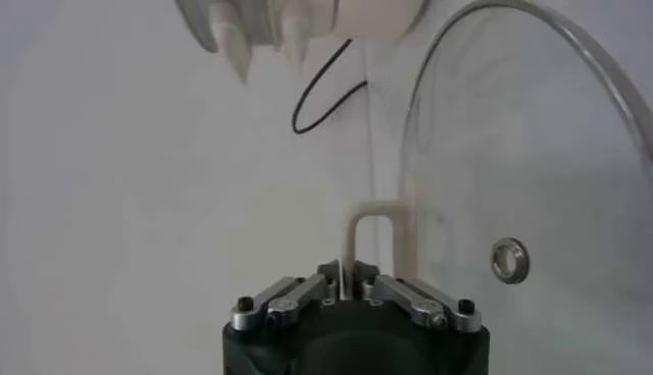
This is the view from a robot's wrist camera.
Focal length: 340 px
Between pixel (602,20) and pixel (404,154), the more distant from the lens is pixel (404,154).
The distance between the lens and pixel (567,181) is 16cm.
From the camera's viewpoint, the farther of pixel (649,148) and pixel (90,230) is pixel (90,230).
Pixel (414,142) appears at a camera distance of 38cm.
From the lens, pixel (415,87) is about 36cm away.
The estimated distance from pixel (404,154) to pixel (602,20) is 27cm.
